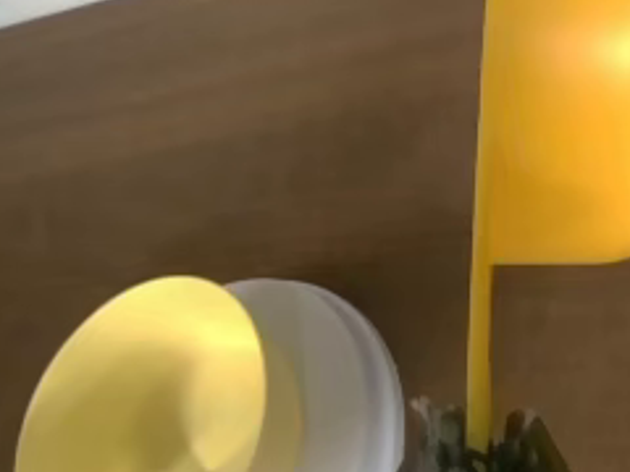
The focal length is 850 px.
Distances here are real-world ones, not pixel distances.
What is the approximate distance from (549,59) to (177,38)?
0.542 meters

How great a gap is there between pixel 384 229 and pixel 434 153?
0.160ft

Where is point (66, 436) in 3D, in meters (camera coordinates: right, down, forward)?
(-0.101, 0.084, 0.403)

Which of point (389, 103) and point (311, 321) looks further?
point (389, 103)

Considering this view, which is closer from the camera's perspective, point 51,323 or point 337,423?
point 337,423

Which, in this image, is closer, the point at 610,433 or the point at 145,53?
the point at 610,433

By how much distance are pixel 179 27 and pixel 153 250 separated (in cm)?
17.5

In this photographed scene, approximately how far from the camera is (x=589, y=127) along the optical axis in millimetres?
96

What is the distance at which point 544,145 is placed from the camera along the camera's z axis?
0.321 feet

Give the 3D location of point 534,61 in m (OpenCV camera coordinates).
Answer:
(0.025, -0.020, 0.095)

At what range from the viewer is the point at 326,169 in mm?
487

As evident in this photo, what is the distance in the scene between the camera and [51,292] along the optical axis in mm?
558

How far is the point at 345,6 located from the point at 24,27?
29.8cm

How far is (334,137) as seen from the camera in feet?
1.623

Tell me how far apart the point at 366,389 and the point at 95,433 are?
0.399 ft

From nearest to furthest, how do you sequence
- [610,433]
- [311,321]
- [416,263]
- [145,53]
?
[610,433], [311,321], [416,263], [145,53]

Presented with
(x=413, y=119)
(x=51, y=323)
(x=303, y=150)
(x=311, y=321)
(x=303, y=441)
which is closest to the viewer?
(x=303, y=441)

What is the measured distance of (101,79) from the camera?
0.631m

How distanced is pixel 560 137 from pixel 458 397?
0.305 m

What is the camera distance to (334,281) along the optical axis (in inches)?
17.79

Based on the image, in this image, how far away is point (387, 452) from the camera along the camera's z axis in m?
0.372

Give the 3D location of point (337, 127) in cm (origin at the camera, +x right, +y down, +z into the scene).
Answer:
(1.4, -6.3, 49.8)

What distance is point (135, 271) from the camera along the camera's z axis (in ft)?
1.737
